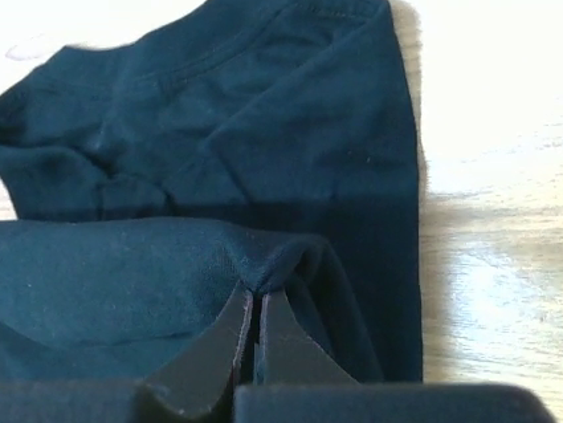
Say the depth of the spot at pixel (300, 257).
15 centimetres.
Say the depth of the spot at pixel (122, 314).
18 centimetres.
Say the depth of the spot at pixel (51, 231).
21 centimetres.
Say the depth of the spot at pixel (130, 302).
18 centimetres.
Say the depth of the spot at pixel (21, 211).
34 centimetres.
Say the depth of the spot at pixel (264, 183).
24 centimetres.
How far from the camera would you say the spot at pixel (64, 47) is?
30 centimetres.
